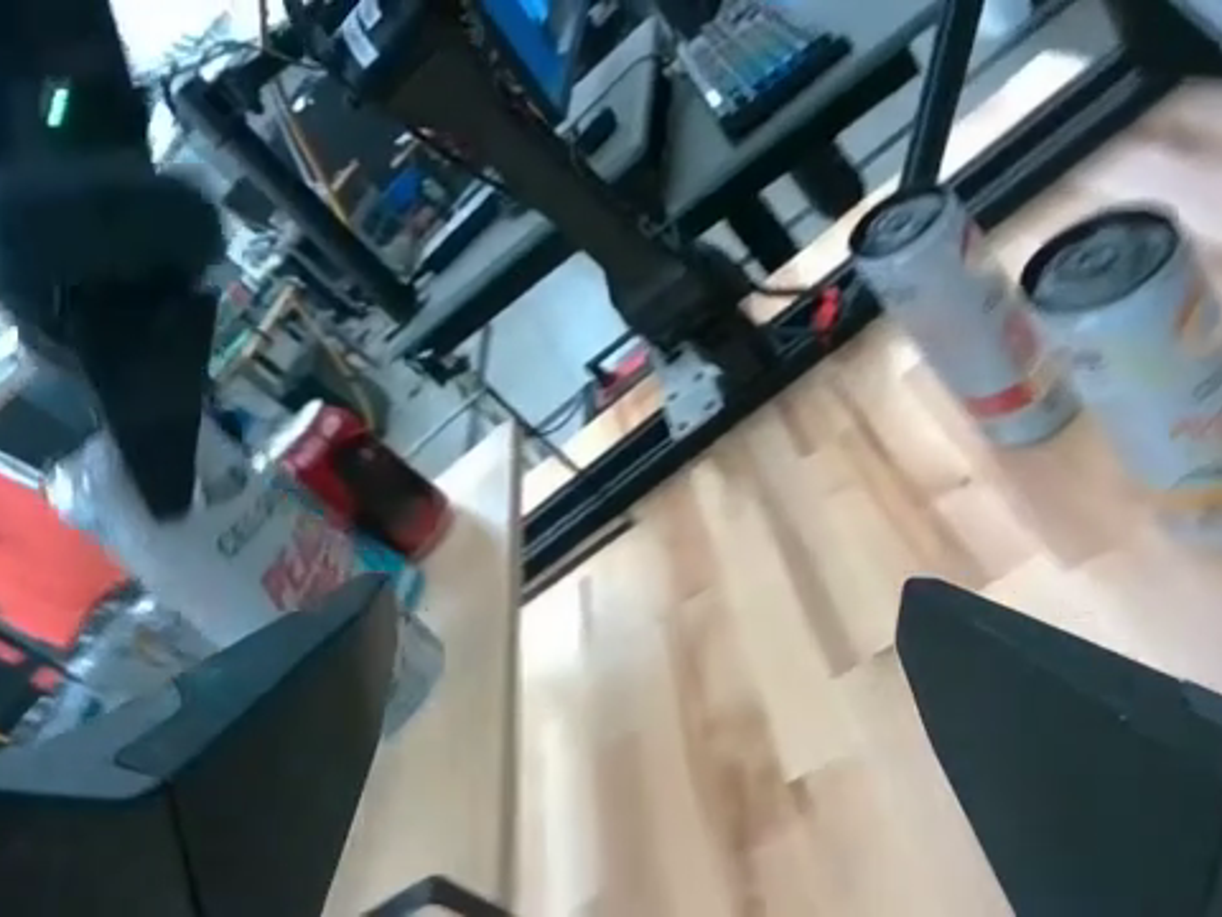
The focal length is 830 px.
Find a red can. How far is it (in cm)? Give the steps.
Pixel: (355, 475)
Opposite edges: (294, 422), (434, 544)
Size in pixels = √((434 − 294)² + (544 − 422)²) = 186 px
Real size ≈ 12.7 cm
Depth = focal length × real size / size in pixels = 830 × 12.7 / 186 = 56.7 cm
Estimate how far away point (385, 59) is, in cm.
48.5
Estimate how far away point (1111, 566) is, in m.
0.39
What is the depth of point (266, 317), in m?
4.72
